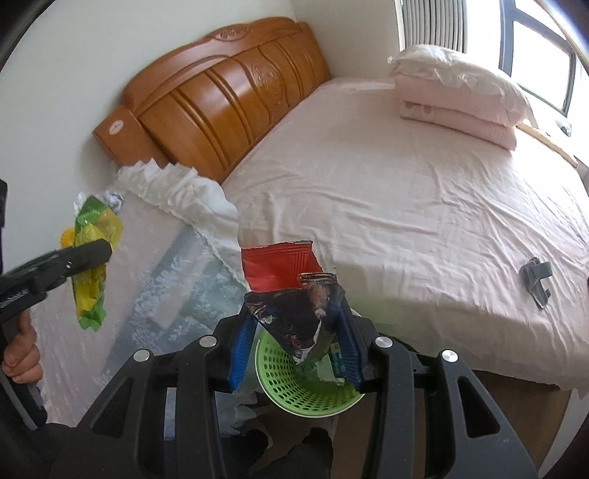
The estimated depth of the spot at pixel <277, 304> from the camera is ten centimetres.
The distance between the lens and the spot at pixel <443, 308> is forty-three centimetres.
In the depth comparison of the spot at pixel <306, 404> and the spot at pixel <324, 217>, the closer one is the spot at pixel <306, 404>.
